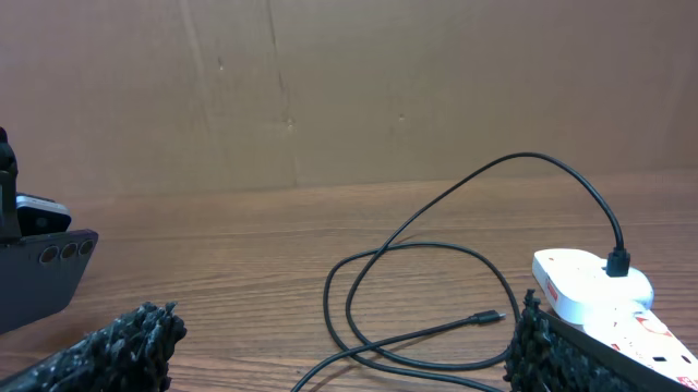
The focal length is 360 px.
- What depth does the camera see the point at (371, 23) at?
- The point at (371, 23) sits about 0.54 metres away.
- Tell me the distance between the point at (538, 192) and the point at (692, 242).
- It comes to 0.18 metres.
- Depth estimate for the point at (623, 179), please.
- Depth: 0.55 metres.
- Can you estimate how far the point at (442, 17) is from the point at (371, 23)?
- About 0.11 metres apart.
- Camera distance of the point at (315, 141)?
- About 0.62 metres from the camera.
- In terms of distance to the camera, which is greater: the point at (442, 17) or the point at (692, 242)?
- The point at (442, 17) is farther.
- What depth does the camera see the point at (341, 181) at?
- The camera is 0.65 metres from the point at (341, 181).
- Guess how far the point at (538, 192) is from the lens.
- 0.54 metres.
